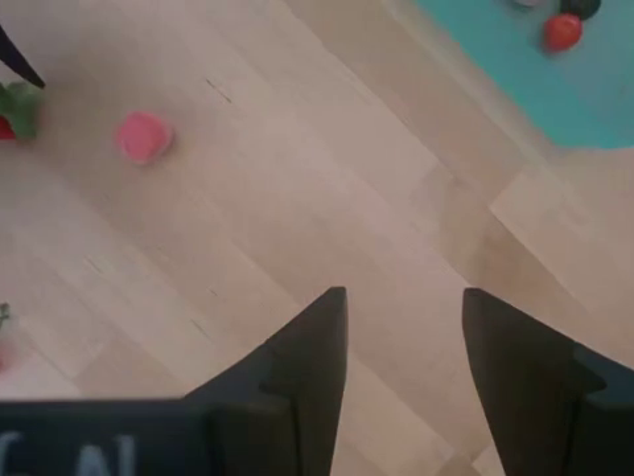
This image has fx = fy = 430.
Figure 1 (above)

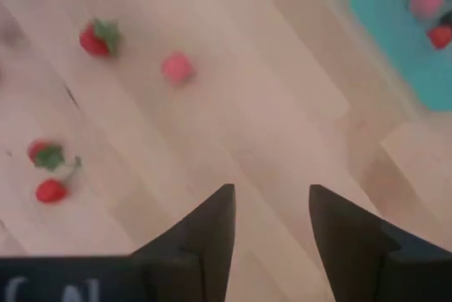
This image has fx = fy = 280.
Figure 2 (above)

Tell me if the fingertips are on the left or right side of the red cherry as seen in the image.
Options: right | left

left

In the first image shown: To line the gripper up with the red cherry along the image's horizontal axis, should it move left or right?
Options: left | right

right

